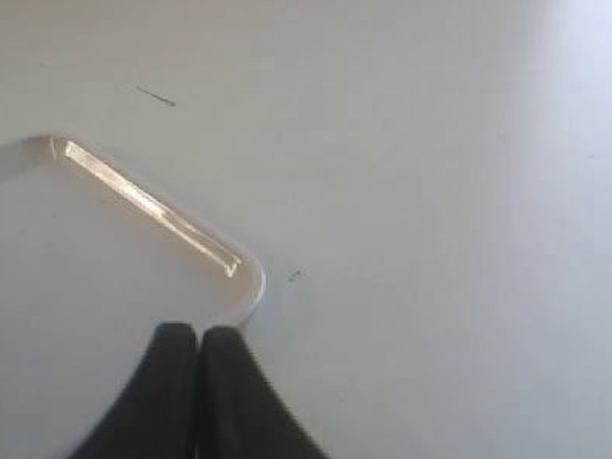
[request] In the picture, does the tray at <91, 237> sit to the left or to the right of the jaws of the gripper?
1: right
2: left
[reply] 2
[request] do the fingertips overshoot the tray at <91, 237> when the gripper goes 7 in forward?
1: Yes
2: No
[reply] 2
